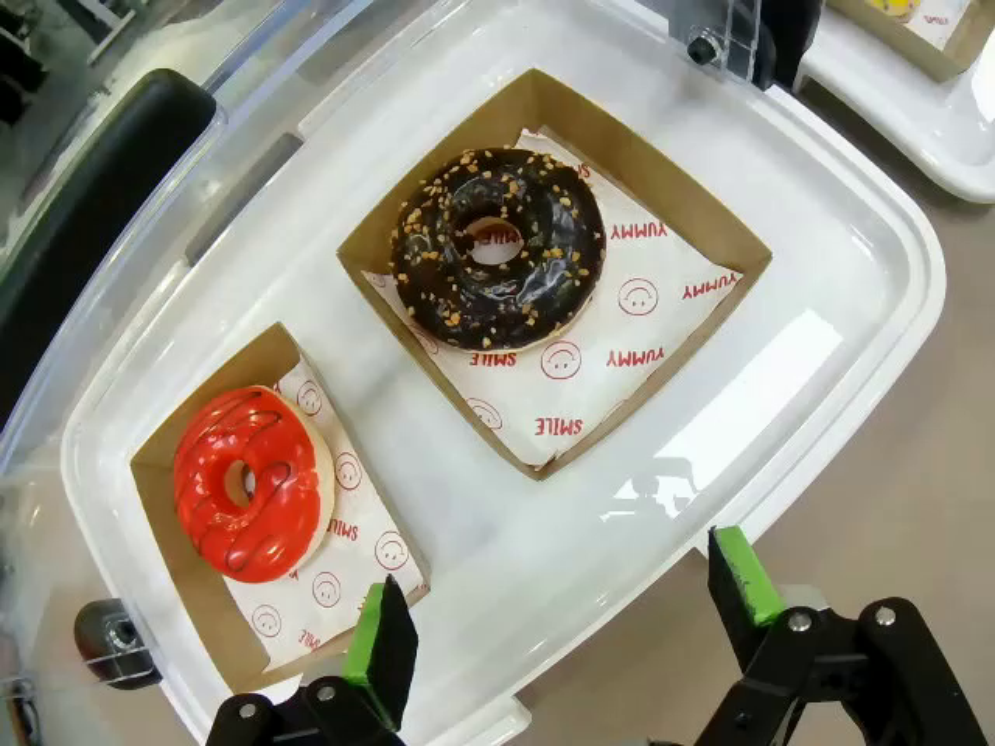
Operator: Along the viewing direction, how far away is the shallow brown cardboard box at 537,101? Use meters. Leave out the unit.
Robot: 0.252
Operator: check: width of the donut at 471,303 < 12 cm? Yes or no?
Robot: Yes.
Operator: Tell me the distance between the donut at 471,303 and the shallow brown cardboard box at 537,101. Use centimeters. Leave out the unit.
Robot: 11.1
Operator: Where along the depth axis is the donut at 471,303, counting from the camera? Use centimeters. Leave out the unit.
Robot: 22.9
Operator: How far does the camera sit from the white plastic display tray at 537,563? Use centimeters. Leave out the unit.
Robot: 23.7
